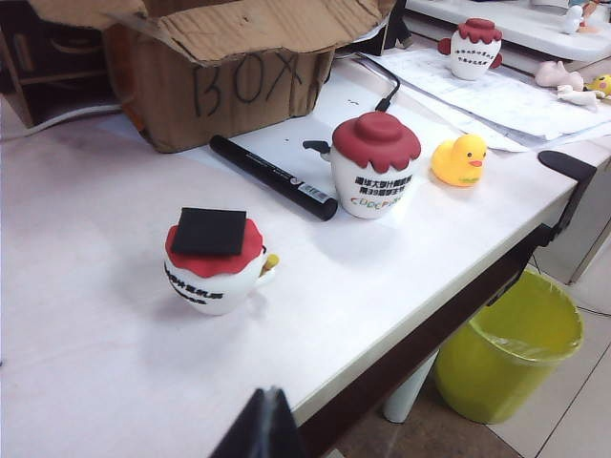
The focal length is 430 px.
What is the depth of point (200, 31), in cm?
28.1
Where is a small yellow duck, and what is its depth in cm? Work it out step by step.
Pixel: (458, 160)
Endpoints: (431, 154), (484, 164)
Span in the image = √((484 - 431)² + (164 - 154)²) = 54 px
Real span ≈ 4.6 cm
Depth = focal length × real span / span in the image = 430 × 4.6 / 54 = 36.6 cm
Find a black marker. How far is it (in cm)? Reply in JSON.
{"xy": [272, 176], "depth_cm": 34.9}
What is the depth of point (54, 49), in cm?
36.5
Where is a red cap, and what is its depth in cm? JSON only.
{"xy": [374, 165], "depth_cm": 28.9}
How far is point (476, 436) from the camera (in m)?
0.976
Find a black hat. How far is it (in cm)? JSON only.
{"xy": [210, 232], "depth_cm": 22.6}
